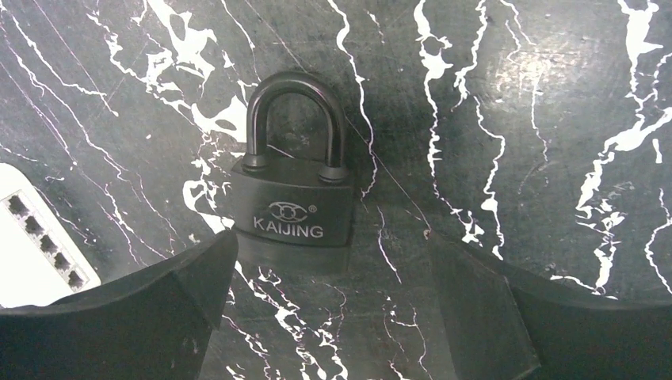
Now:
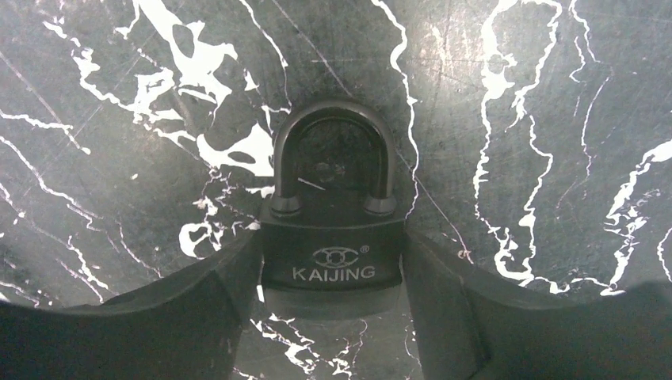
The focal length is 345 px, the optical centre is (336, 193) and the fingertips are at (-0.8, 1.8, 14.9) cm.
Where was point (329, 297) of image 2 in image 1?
[283, 250]
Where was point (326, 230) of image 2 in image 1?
[279, 185]
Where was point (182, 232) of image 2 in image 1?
[185, 188]
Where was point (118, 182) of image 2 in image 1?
[138, 141]
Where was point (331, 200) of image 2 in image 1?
[294, 165]
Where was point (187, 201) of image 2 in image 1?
[187, 160]
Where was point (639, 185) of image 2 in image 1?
[606, 176]
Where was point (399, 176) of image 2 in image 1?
[357, 149]
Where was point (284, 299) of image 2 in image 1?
[249, 246]
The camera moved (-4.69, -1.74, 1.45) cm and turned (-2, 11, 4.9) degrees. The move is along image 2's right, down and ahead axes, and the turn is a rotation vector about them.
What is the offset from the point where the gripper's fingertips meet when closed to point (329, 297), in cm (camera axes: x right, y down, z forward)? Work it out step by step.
Same point in image 1: (283, 250)
Lens distortion: small
Corrected for the turn = (283, 250) rotated by (2, -11, -4.9) degrees = (218, 248)
Shift in x = 218 - 329 = -111 px
Pixels from centre = 218 - 336 = -118 px
Depth = (focal length * move right - pixels from centre * move ahead) / shift = (345 * (-4.69) - (-118) * 1.45) / (-111) = (-1618.05 - (-171.1)) / (-111) = -1446.95 / (-111) = 13.0 cm
Right of the camera = (x - centre x) * depth / focal length = (329 - 336) * 13.0 / 345 = -0.3 cm
Down from the camera = (y - centre y) * depth / focal length = (297 - 193) * 13.0 / 345 = 3.9 cm
Offset = (right, down, depth) - fingertips = (-0.3, 3.9, 13.0) - (-0.8, 1.8, 14.9) = (0.5, 2.1, -1.9) cm
Is that point where the fingertips would close? maybe
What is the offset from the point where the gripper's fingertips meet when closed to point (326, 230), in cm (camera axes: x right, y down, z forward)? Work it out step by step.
Same point in image 1: (279, 185)
Lens distortion: small
Corrected for the turn = (279, 185) rotated by (2, -11, -4.9) degrees = (207, 180)
Shift in x = 207 - 326 = -119 px
Pixels from centre = 207 - 336 = -129 px
Depth = (focal length * move right - pixels from centre * move ahead) / shift = (345 * (-4.69) - (-129) * 1.45) / (-119) = (-1618.05 - (-187.05)) / (-119) = -1431 / (-119) = 12.0 cm
Right of the camera = (x - centre x) * depth / focal length = (326 - 336) * 12.0 / 345 = -0.3 cm
Down from the camera = (y - centre y) * depth / focal length = (230 - 193) * 12.0 / 345 = 1.3 cm
Offset = (right, down, depth) - fingertips = (-0.3, 1.3, 12.0) - (-0.8, 1.8, 14.9) = (0.5, -0.5, -2.9) cm
Is that point where the fingertips would close? no
